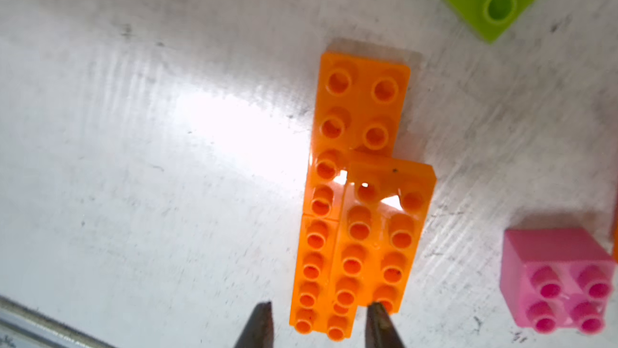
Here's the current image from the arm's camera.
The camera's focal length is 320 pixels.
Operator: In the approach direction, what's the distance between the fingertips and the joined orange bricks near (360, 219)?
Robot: 3.2 centimeters ahead.
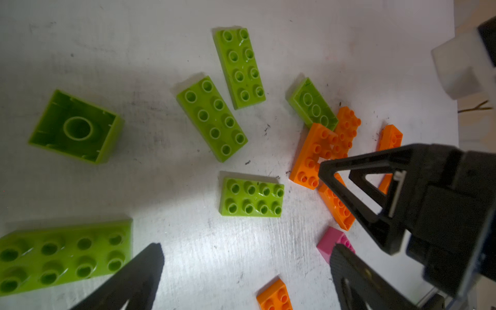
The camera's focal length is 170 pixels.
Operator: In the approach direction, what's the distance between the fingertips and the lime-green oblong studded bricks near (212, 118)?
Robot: 8.0 centimeters ahead.
